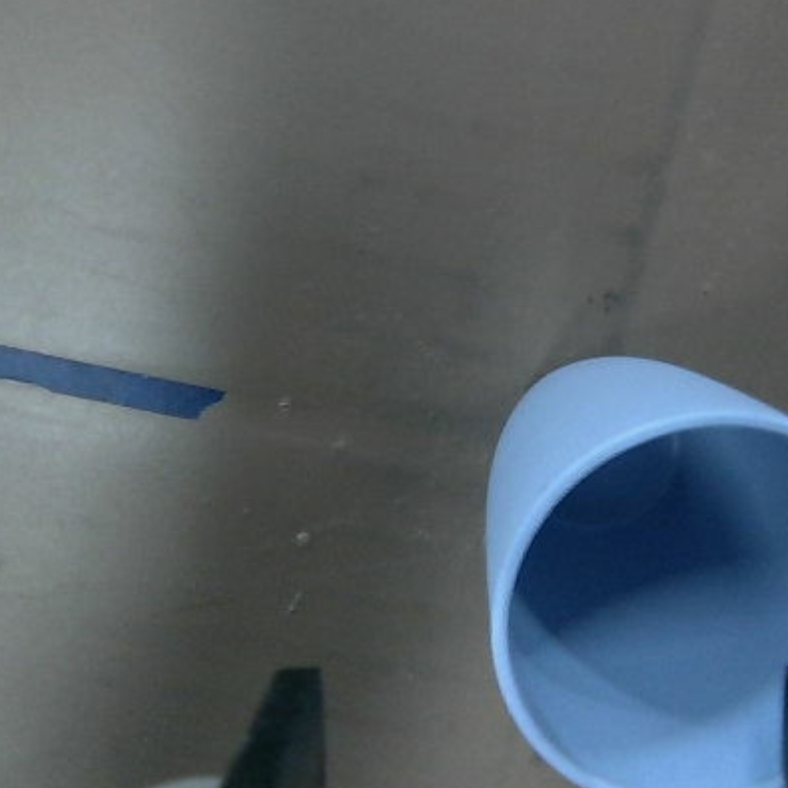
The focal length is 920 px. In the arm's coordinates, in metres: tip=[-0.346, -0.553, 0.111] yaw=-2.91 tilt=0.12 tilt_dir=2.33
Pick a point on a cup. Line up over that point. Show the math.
Cup: at (689, 545)
Where the gripper would land: (508, 481)
Gap right in the image ≈ 0.047 m
Gap up in the image ≈ -0.012 m
Image right, in the arm's axes = (cos(yaw), sin(yaw)) = (cos(-2.91), sin(-2.91)) = (-0.973, -0.230)
Image up, in the arm's axes = (-sin(yaw), cos(yaw)) = (0.230, -0.973)
Move = gap right · image right + gap up · image up = 0.047 · (-0.973, -0.230) + (-0.012) · (0.230, -0.973) = (-0.048, 0.001) m
New position = tip + move = (-0.346, -0.553) + (-0.048, 0.001) = (-0.394, -0.552) m
Distance to move = √((-0.048)² + 0.001²) = 0.048 m
Lined up before moving (within 0.02 m)? 0.048 ≥ 0.02, so no
